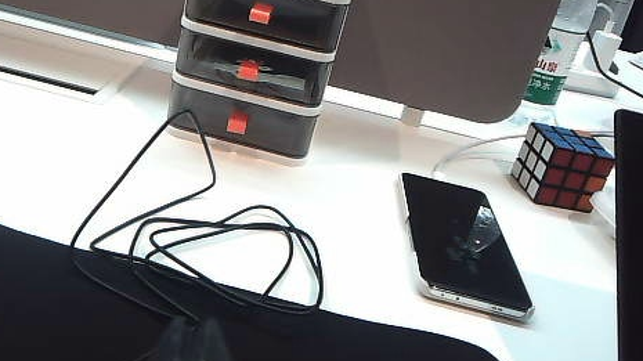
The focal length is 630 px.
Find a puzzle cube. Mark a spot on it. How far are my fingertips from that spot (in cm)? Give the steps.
Where the fingertips would meet: at (196, 346), depth ≈ 9.6 cm
Puzzle cube: at (559, 163), depth ≈ 55.8 cm
Forward = object depth − fingertip depth = 55.8 − 9.6 = 46.2 cm
Right of the fingertips ≈ 27.7 cm
Down from the fingertips ≈ 1.8 cm
Total distance = √(forward² + right² + down²) = √(46.2² + 27.7² + 1.8²) = 53.9 cm
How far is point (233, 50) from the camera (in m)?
0.522
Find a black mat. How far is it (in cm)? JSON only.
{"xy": [13, 311], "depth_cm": 32.3}
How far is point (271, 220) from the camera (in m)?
0.457
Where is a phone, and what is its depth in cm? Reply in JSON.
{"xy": [468, 246], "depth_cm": 46.1}
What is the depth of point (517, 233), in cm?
51.5
